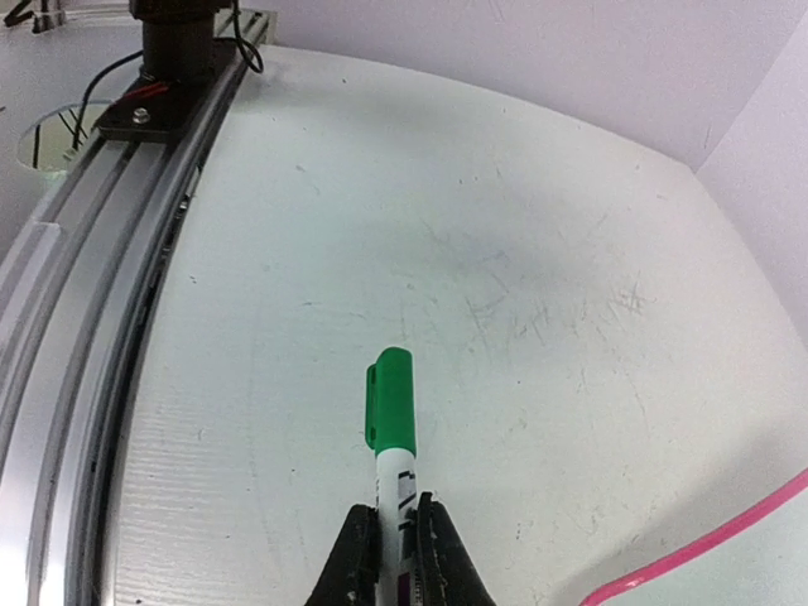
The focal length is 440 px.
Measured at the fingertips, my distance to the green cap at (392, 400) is 35 millimetres.
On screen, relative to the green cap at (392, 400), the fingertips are lower.
